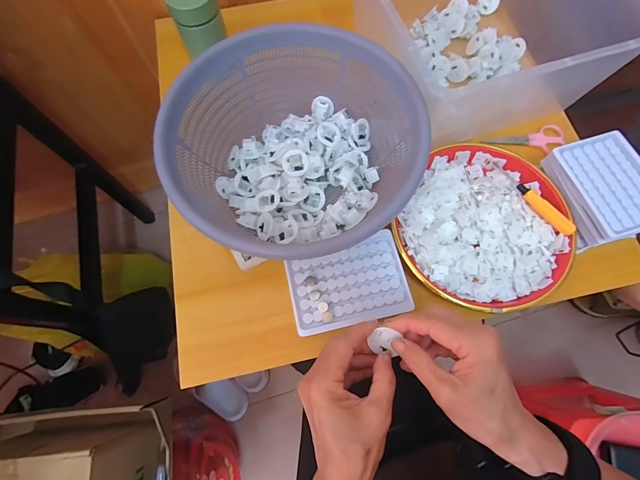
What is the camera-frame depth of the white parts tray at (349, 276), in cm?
36.5
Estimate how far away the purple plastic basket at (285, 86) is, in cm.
38.9
